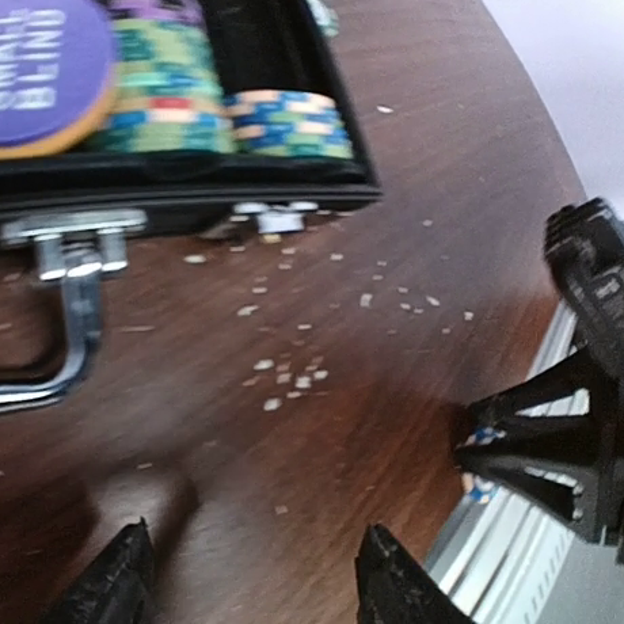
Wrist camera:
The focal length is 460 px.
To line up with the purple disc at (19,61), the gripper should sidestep left.
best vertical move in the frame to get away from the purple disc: down
